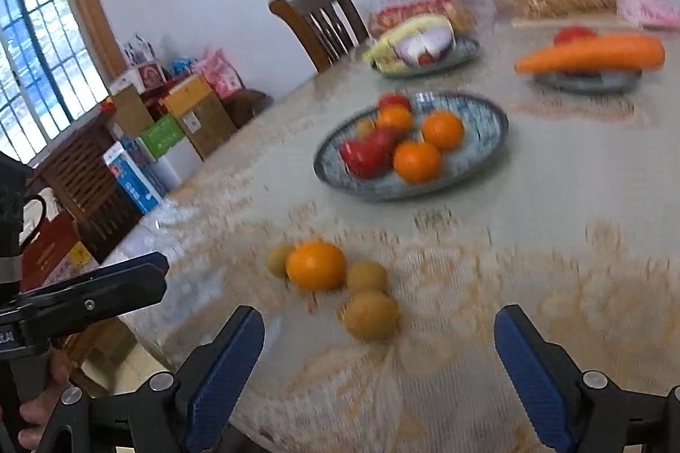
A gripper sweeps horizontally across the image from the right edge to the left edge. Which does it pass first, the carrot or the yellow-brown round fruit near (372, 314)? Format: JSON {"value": "the carrot"}
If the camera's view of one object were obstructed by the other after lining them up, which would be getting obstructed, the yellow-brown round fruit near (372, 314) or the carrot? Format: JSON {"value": "the carrot"}
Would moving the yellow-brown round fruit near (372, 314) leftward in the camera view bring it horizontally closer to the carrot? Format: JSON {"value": "no"}
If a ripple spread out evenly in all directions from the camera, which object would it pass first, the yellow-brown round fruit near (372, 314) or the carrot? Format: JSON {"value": "the yellow-brown round fruit"}
